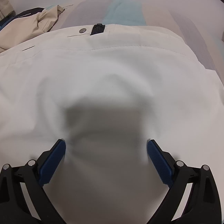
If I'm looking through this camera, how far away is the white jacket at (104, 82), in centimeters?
Its depth is about 12.5 cm.

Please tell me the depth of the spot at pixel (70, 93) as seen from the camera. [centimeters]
12.6 cm from the camera.

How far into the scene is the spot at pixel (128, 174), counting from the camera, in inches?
I'd estimate 4.2 in.

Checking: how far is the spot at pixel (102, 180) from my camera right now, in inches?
Depth: 4.1 in.

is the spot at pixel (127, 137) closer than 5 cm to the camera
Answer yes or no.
no

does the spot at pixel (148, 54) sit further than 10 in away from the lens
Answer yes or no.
no

